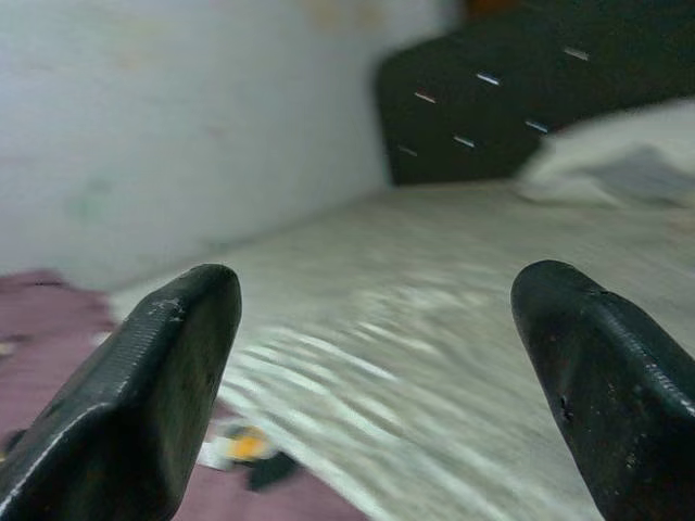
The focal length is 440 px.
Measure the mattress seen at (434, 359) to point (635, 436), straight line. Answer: Approximately 50.3 cm.
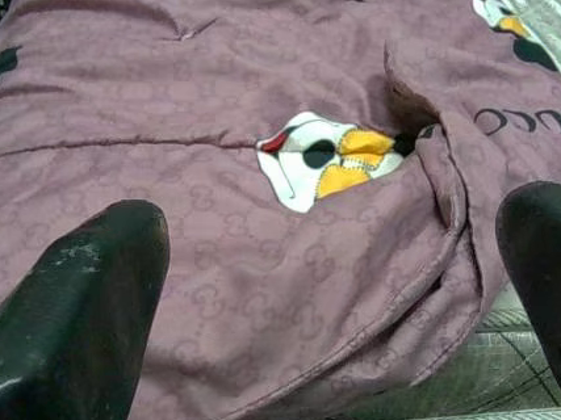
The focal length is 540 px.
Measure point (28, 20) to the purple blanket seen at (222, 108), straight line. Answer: Approximately 21.0 cm.
